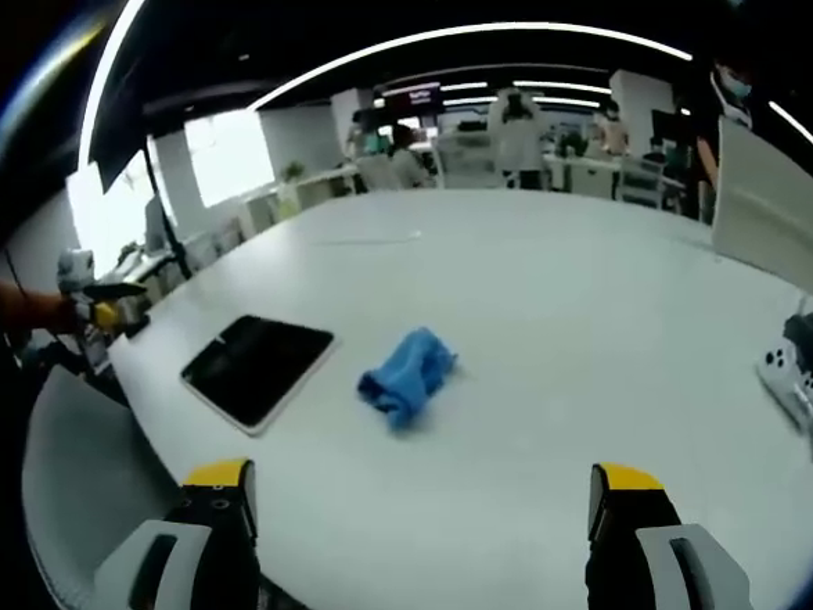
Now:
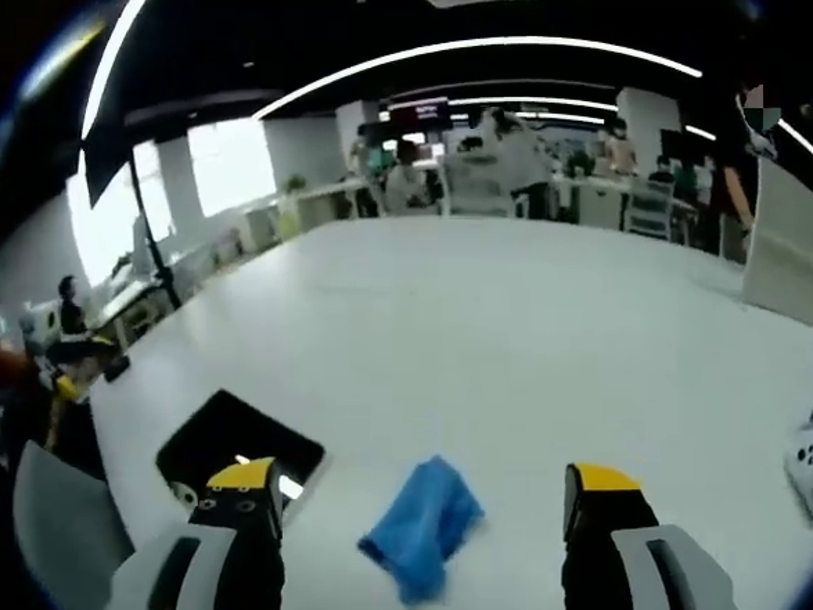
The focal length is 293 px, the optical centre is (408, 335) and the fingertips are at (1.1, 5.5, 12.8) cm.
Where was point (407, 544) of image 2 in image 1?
[396, 373]
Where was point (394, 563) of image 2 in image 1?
[385, 391]
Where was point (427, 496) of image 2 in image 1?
[413, 346]
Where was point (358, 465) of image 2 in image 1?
[360, 343]
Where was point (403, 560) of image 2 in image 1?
[393, 382]
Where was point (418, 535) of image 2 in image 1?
[405, 368]
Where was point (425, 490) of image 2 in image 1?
[412, 344]
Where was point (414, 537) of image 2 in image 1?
[402, 369]
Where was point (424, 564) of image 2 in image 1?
[410, 389]
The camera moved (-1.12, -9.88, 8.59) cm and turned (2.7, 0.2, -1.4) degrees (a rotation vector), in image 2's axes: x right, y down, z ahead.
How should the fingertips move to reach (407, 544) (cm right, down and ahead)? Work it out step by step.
Same point in image 1: (396, 373)
Lens distortion: too large to triangulate
Depth by eye ≈ 16.4 cm
Right of the camera ≈ -0.1 cm
Down from the camera ≈ 14.3 cm
From the fingertips = (right, down, depth) - fingertips = (-0.1, 14.3, 16.4) - (1.1, 5.5, 12.8) = (-1.2, 8.8, 3.6) cm
Would closing now pinch that exact spot? no
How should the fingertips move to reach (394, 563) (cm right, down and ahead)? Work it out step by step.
Same point in image 1: (385, 391)
Lens distortion: too large to triangulate
Depth by eye ≈ 15.2 cm
Right of the camera ≈ -1.0 cm
Down from the camera ≈ 15.3 cm
From the fingertips = (right, down, depth) - fingertips = (-1.0, 15.3, 15.2) - (1.1, 5.5, 12.8) = (-2.1, 9.8, 2.4) cm
Would closing now pinch that exact spot? no
